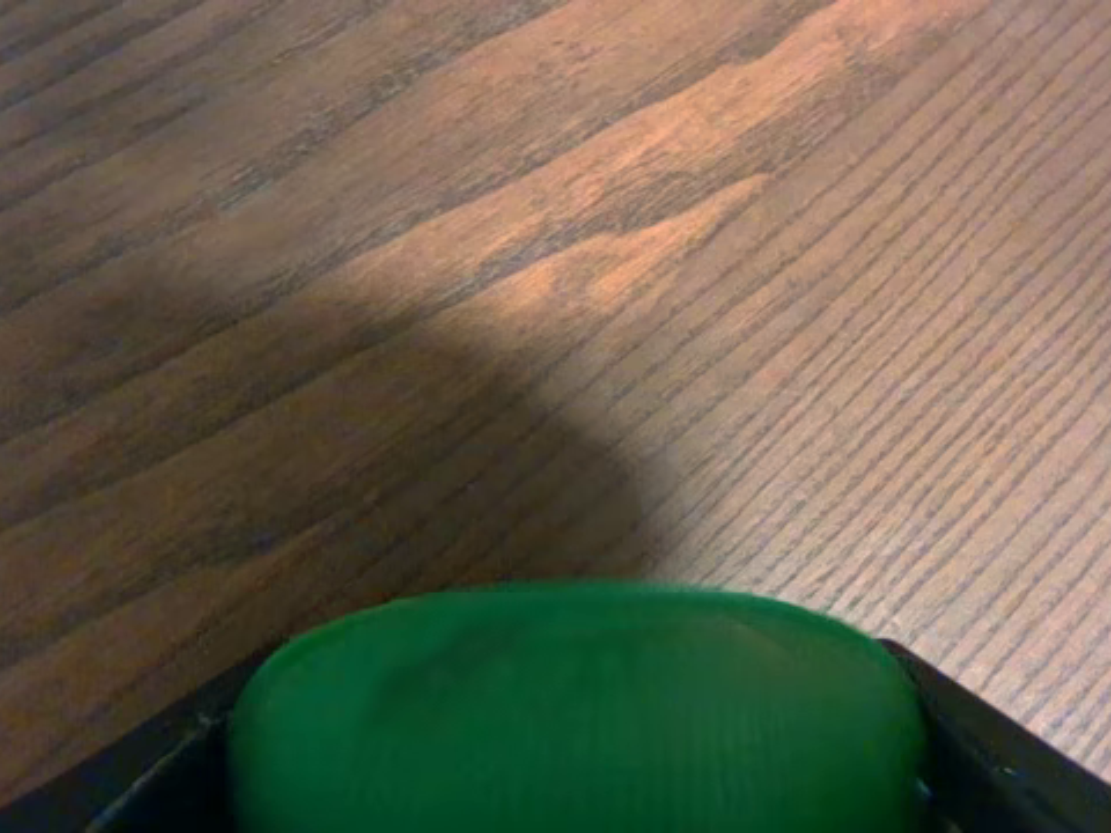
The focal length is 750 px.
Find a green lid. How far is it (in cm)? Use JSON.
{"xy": [538, 706], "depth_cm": 6.9}
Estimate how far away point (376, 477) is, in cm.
11.8
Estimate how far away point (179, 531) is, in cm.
11.2
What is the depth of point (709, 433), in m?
0.13
